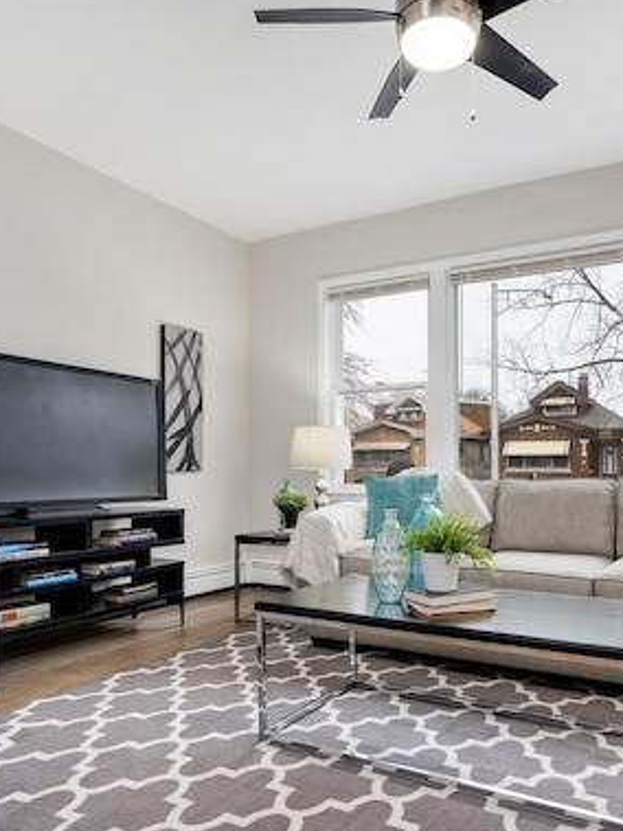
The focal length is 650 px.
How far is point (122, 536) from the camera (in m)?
3.438
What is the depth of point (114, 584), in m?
3.383
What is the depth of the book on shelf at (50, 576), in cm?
304.7
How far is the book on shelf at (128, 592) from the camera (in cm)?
342.4
